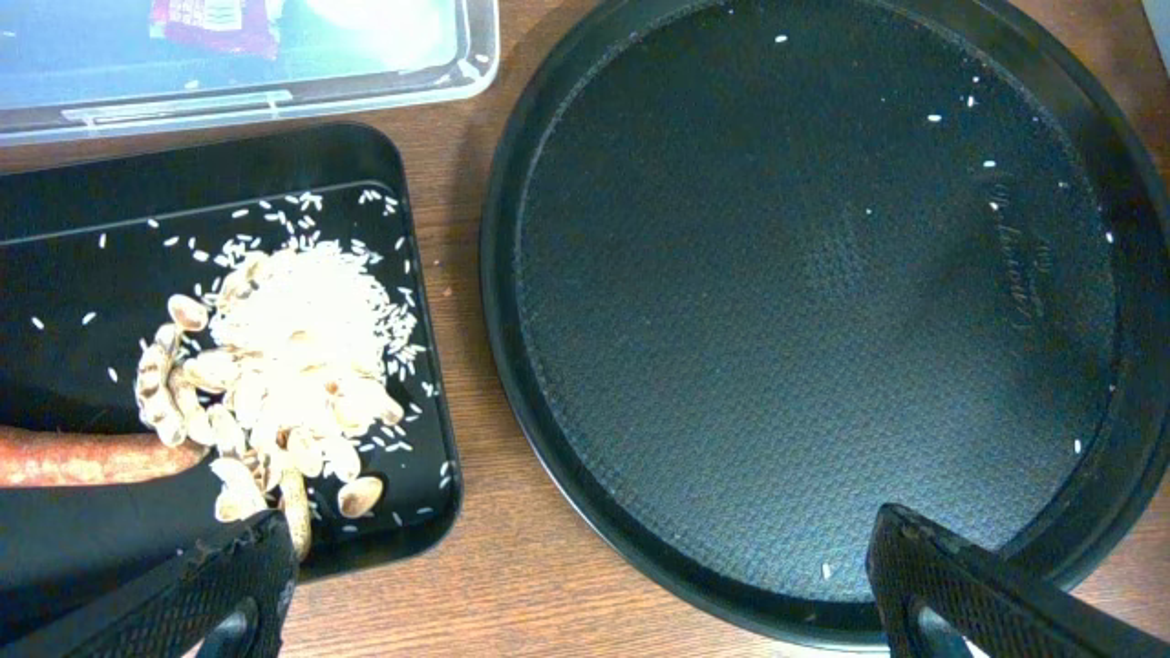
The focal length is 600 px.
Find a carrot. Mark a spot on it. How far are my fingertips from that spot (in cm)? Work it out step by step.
Where the fingertips would meet: pixel (580, 541), depth ~ 9.5 cm
Carrot: pixel (75, 454), depth ~ 23.7 cm
Ahead = object depth - fingertip depth = 23.7 - 9.5 = 14.2 cm
Right of the fingertips ~ -20.5 cm
Down from the fingertips ~ 1.6 cm
Straight-line distance = sqrt(ahead**2 + right**2 + down**2) = sqrt(14.2**2 + (-20.5)**2 + 1.6**2) = 25.0 cm
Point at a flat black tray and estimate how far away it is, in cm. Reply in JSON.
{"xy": [110, 256], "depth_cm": 27.3}
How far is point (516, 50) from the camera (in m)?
0.32
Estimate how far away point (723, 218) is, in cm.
30.6
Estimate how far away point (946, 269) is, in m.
0.31
